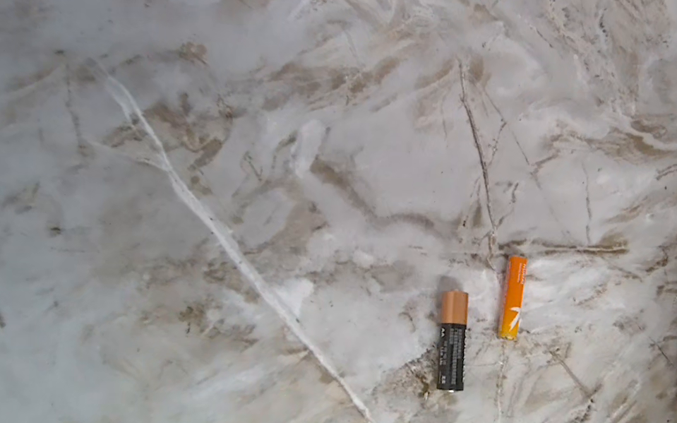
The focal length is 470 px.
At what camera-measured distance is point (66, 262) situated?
0.853 feet

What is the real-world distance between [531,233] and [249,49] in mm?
176

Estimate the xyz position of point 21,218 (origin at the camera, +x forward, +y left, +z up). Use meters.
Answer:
(0.266, 0.142, -0.007)

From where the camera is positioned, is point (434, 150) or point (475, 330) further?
point (434, 150)

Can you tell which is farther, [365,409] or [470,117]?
[470,117]

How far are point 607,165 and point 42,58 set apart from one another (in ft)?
0.974

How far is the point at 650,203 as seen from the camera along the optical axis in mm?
253

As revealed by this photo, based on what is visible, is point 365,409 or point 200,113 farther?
point 200,113

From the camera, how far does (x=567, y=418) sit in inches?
8.83

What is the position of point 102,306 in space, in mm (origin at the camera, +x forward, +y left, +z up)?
(254, 107, -45)

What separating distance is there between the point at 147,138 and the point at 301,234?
8.6cm

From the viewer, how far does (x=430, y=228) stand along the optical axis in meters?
0.255

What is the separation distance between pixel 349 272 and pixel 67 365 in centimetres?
13.5

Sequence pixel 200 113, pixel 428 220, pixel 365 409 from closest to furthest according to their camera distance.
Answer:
pixel 365 409 < pixel 428 220 < pixel 200 113

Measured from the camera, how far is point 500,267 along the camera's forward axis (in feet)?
0.814

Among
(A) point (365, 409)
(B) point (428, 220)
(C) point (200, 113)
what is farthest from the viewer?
(C) point (200, 113)

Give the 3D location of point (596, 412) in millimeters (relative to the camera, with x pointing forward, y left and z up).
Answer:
(224, -139, -101)

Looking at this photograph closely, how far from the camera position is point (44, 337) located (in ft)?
0.824

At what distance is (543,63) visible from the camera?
0.278 m

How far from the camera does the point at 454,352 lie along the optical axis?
8.93 inches

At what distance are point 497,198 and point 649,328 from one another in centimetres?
11.2

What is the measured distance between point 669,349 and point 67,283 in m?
0.314

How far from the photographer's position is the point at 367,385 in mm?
236
